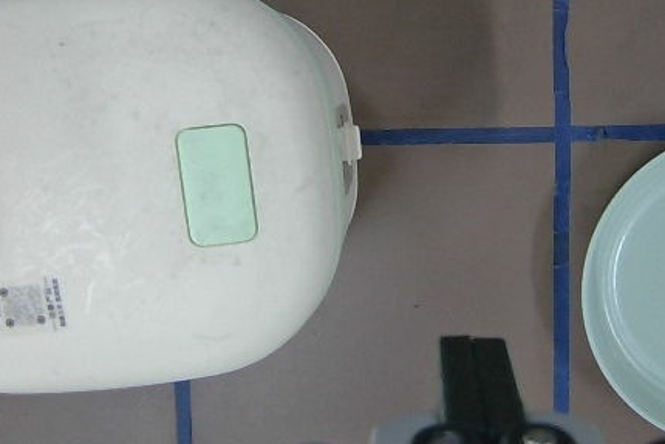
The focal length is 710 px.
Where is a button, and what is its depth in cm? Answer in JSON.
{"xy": [214, 153], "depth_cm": 26.7}
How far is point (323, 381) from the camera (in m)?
0.47
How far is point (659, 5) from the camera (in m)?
0.45
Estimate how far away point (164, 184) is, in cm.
26.7
